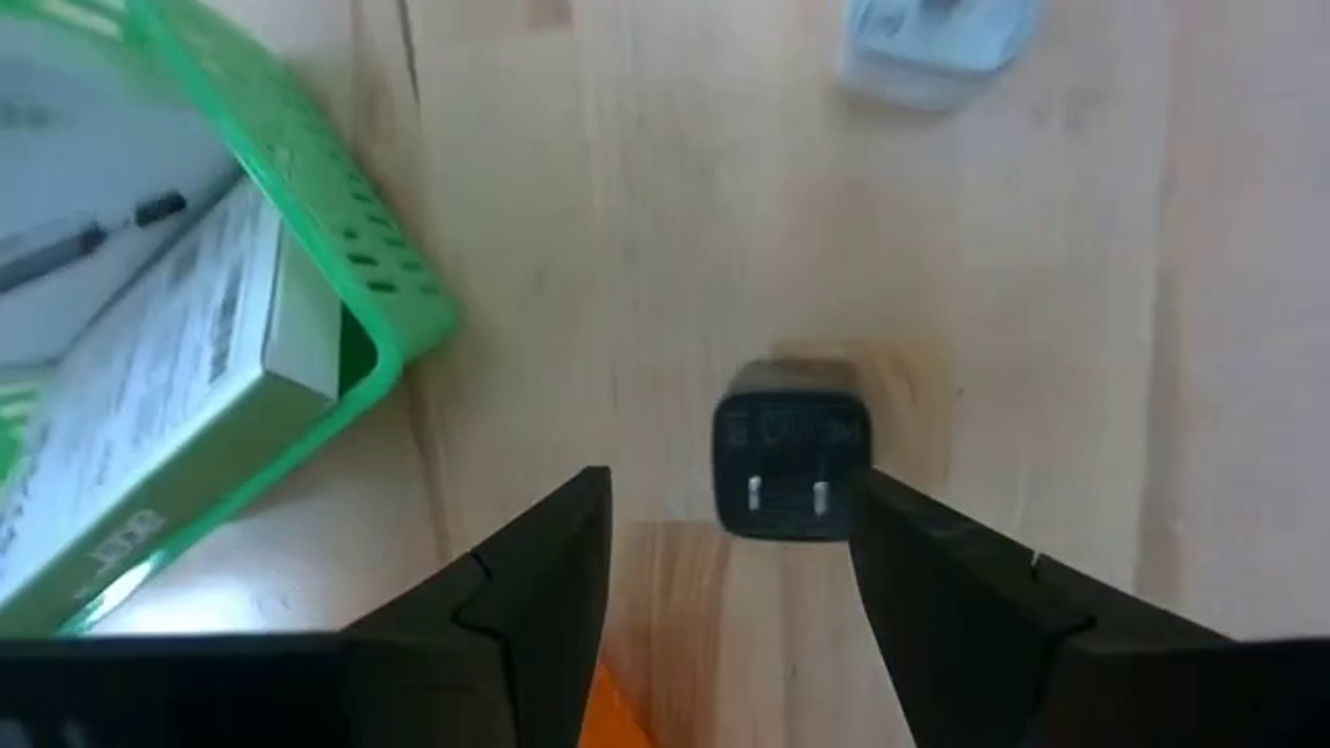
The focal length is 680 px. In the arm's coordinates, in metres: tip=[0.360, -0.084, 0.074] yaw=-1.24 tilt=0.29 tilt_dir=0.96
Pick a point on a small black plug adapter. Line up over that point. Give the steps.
Small black plug adapter: at (790, 466)
Going straight down, the gripper lands at: (756, 424)
Error right in the picture ≈ 0.009 m
Error up in the picture ≈ -0.011 m
Picture right, in the arm's axes = (cos(yaw), sin(yaw)) = (cos(-1.24), sin(-1.24)) = (0.325, -0.946)
Picture up, in the arm's axes = (-sin(yaw), cos(yaw)) = (0.946, 0.325)
Move = error right * picture right + error up * picture up = 0.009 * (0.325, -0.946) + (-0.011) * (0.946, 0.325) = (-0.007, -0.012) m
Target = tip + move = (0.360, -0.084) + (-0.007, -0.012) = (0.353, -0.096) m
Distance to move = sqrt((-0.007)^2 + (-0.012)^2) = 0.014 m
Lined up to begin with (within 0.02 m)? 0.014 < 0.02, so yes
